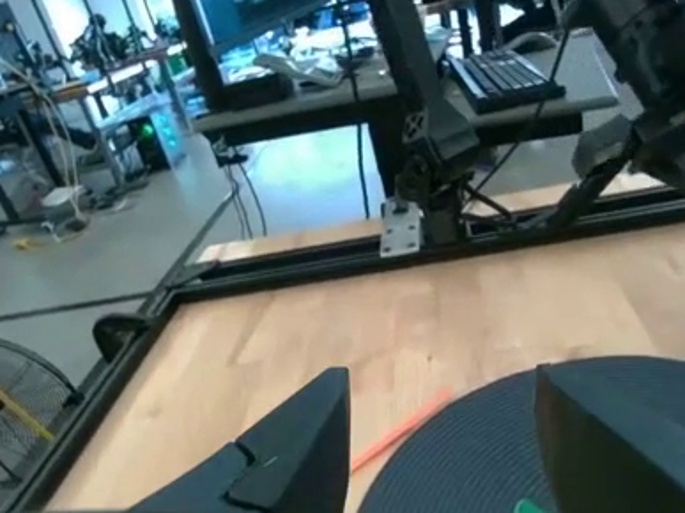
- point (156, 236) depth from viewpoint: 3708 millimeters.
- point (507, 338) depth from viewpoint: 542 millimeters.
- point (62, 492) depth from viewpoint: 508 millimeters.
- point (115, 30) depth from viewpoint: 5085 millimeters.
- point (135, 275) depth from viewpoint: 3225 millimeters.
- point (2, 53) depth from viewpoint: 4222 millimeters.
